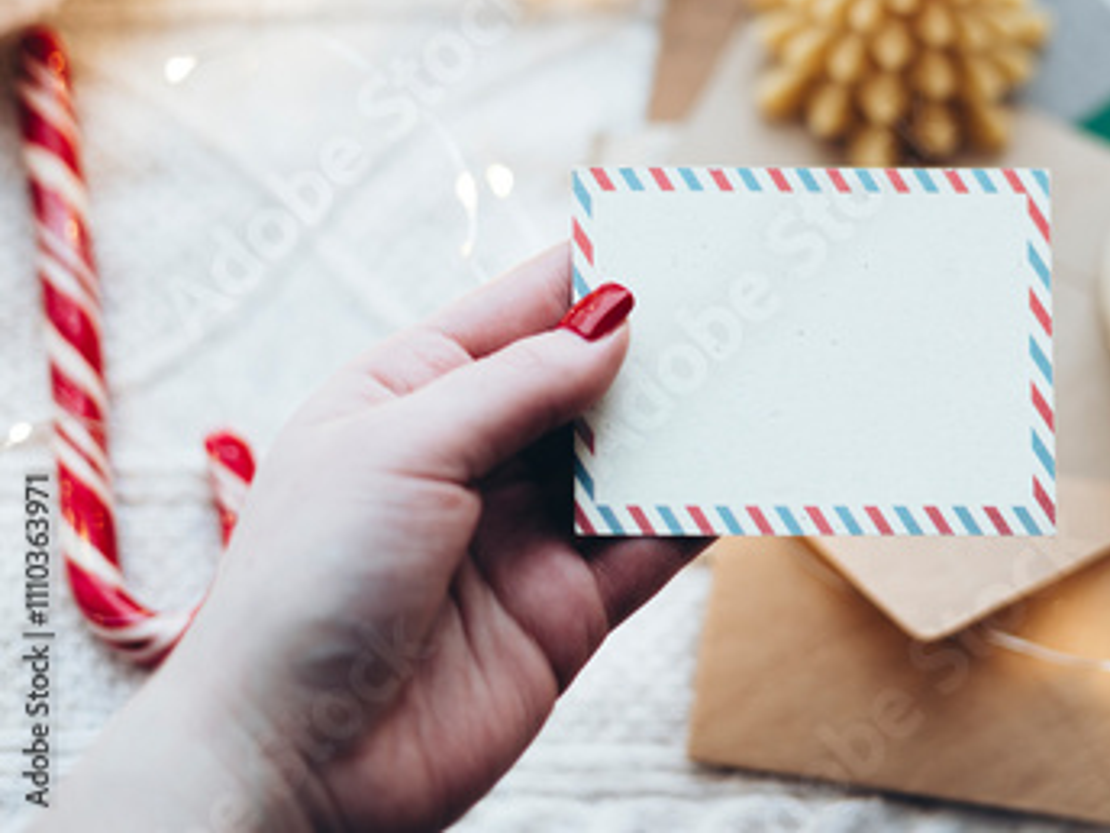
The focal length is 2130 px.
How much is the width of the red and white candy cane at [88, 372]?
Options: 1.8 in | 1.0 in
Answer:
1.8 in
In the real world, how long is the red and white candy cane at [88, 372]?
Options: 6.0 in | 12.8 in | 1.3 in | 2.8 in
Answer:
6.0 in
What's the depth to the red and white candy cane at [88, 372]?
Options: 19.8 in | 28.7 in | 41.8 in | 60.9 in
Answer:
19.8 in
